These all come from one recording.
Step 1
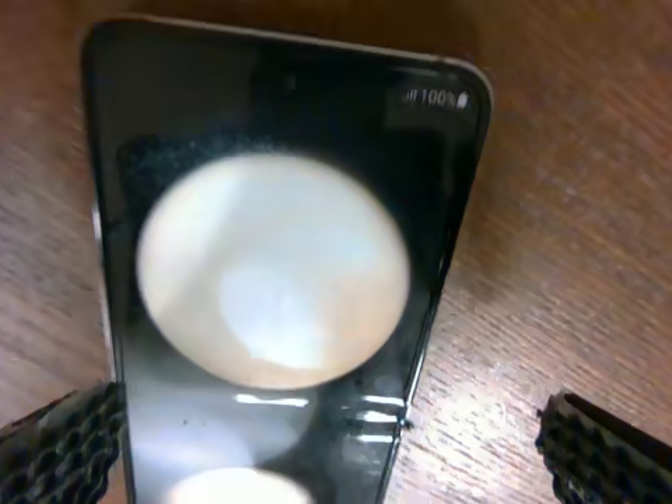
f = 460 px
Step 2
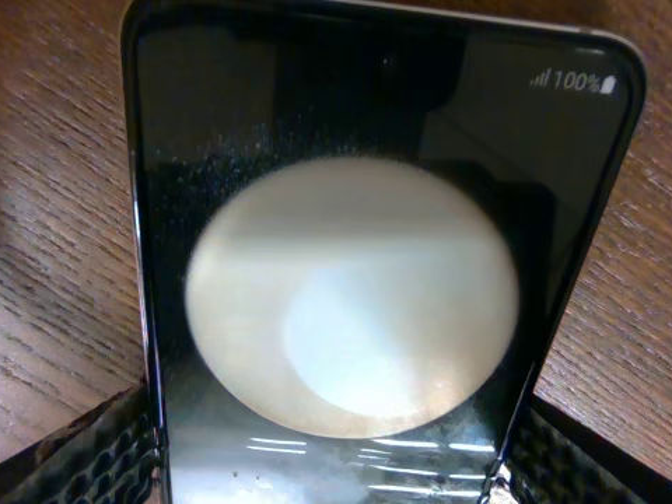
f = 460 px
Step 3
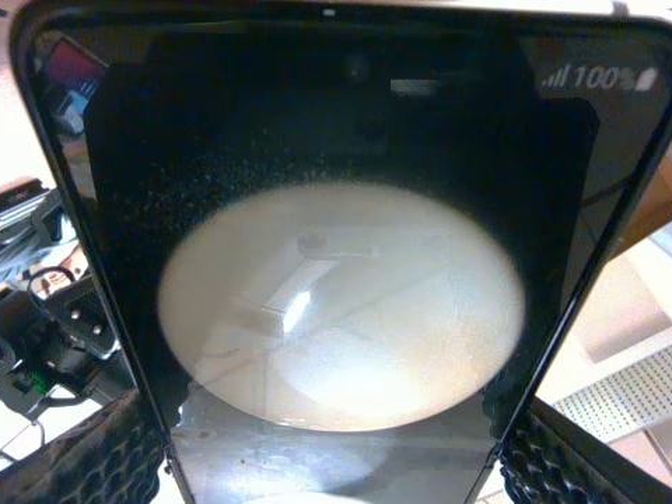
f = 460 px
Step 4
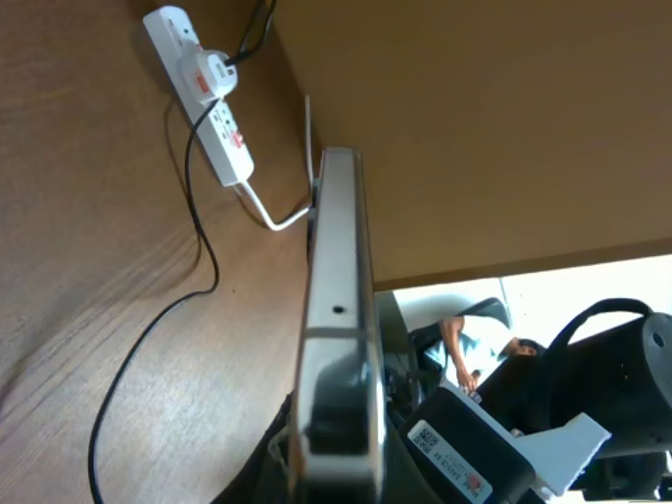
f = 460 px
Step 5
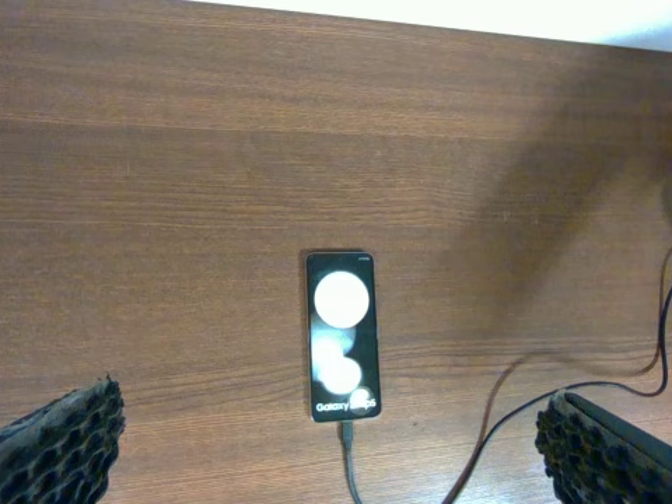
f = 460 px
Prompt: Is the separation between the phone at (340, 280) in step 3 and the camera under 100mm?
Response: Yes.

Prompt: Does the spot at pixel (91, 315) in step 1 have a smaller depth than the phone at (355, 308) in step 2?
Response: No.

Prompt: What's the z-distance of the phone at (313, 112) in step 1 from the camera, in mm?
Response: ~80mm.

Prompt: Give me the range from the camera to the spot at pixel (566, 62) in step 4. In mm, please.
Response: ~759mm.

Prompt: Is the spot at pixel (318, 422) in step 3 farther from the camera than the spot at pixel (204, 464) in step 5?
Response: No.

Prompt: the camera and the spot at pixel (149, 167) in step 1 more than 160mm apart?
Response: No.

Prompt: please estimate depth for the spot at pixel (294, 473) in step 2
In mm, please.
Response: ~91mm.

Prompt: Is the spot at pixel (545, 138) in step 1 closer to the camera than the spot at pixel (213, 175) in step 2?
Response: No.

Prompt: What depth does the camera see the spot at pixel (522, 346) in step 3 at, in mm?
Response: ~72mm.

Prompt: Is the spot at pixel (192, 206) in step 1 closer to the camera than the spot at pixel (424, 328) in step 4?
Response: Yes.

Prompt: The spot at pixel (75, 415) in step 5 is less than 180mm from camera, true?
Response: Yes.

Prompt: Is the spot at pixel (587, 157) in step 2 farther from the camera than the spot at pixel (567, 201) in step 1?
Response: No.

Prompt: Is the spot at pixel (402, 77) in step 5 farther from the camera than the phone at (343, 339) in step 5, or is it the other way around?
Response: The spot at pixel (402, 77) in step 5.

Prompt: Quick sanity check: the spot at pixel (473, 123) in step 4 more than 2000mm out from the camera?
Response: No.

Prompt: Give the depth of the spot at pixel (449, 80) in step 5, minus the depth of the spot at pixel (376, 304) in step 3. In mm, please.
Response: 484mm.

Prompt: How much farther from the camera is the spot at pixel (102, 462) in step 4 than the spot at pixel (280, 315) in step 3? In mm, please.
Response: 267mm.

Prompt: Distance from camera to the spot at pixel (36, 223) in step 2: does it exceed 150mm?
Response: No.

